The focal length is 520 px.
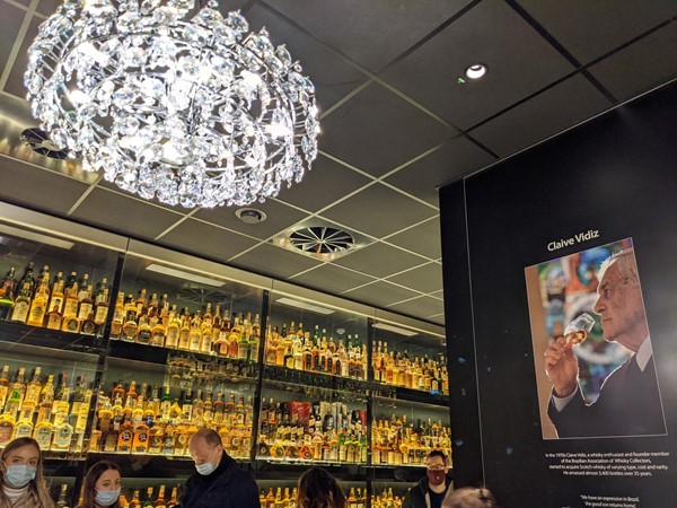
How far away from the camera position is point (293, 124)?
185 centimetres

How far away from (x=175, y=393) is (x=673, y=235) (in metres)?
3.57

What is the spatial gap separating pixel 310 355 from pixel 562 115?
322 centimetres

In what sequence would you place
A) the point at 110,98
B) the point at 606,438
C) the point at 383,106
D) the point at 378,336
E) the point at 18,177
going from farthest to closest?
the point at 378,336 > the point at 18,177 > the point at 383,106 > the point at 606,438 > the point at 110,98

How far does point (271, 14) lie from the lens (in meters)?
2.03

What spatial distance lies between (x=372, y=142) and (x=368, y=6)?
0.87 meters

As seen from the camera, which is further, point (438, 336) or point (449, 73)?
point (438, 336)

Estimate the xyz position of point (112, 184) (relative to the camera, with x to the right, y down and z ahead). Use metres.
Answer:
(-1.41, -0.43, 3.26)

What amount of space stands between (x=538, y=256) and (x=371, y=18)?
1331 millimetres

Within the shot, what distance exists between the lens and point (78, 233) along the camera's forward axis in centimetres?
377

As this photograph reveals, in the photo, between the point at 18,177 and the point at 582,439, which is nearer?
the point at 582,439

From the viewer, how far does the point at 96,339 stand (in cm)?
364

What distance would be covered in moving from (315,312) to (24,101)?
3.14 metres

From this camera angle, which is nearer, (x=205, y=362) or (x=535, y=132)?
(x=535, y=132)

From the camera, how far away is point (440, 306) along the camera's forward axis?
5.30m

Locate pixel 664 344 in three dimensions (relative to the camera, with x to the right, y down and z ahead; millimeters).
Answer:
(1220, 340, 1961)

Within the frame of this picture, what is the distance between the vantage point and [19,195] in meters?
3.47

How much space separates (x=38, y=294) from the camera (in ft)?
12.3

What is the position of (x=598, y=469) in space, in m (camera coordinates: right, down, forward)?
(1.01, 0.83, 2.03)

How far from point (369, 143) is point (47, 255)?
260cm

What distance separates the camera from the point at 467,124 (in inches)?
103

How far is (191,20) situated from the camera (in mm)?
1538

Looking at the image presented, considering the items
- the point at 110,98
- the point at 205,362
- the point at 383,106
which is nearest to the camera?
the point at 110,98
